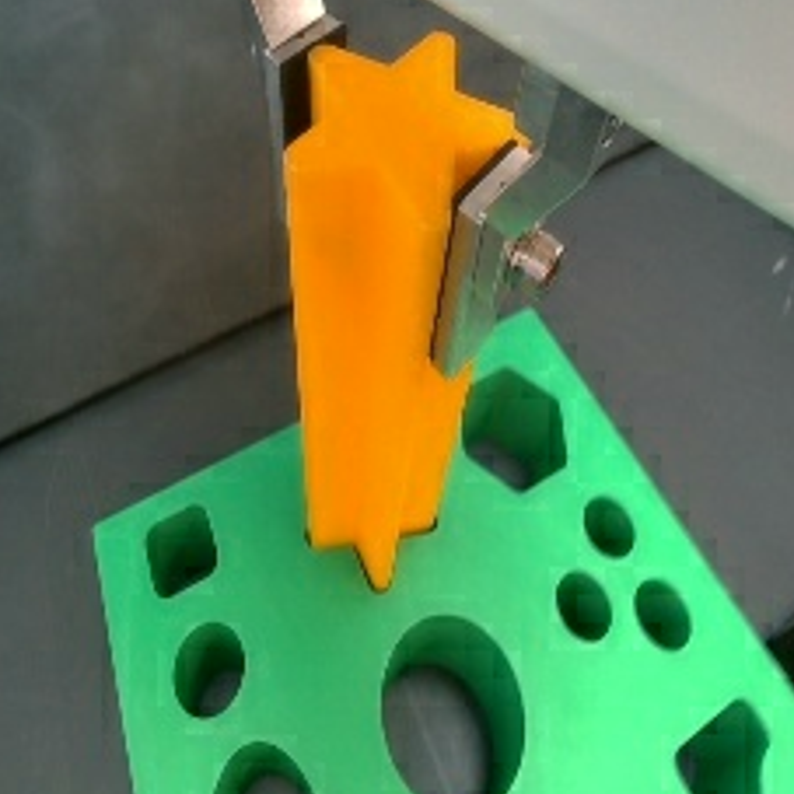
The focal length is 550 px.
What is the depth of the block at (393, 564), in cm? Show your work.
Actual size: about 25.1 cm
Endpoints: (99, 564), (704, 564)
Size in the image = 704 - 99 = 605 px
Distance from the camera = focal length * actual size / size in the image = 550 * 25.1 / 605 = 22.8 cm
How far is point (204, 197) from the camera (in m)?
0.320
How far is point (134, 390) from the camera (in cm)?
32.6
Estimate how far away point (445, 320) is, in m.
0.125
